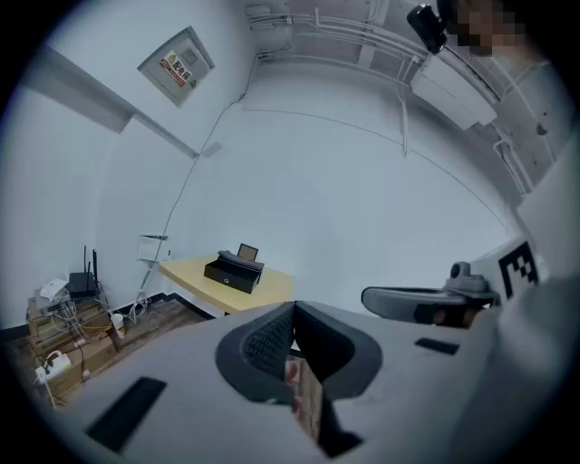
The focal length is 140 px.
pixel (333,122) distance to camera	40.4 inches
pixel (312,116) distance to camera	41.3 inches
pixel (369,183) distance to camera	38.3 inches
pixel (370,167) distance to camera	38.5 inches
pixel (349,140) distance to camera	39.5 inches
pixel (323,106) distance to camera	41.0 inches
